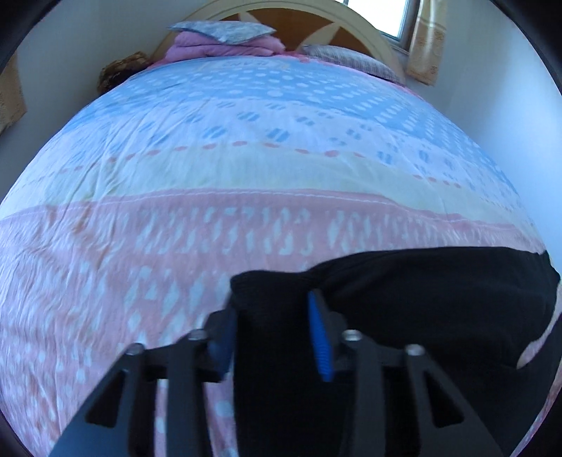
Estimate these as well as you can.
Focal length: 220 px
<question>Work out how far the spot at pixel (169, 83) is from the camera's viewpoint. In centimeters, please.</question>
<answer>40.4 centimeters</answer>
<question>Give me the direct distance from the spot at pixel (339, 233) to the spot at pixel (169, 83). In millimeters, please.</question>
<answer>576 millimeters</answer>
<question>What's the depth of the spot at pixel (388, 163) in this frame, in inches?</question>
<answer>9.2 inches</answer>
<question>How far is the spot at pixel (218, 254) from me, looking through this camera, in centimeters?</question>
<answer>13.8 centimeters</answer>
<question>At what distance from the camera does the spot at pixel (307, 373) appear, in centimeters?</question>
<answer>9.0 centimeters</answer>
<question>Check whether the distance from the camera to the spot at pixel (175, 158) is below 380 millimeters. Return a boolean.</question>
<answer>True</answer>
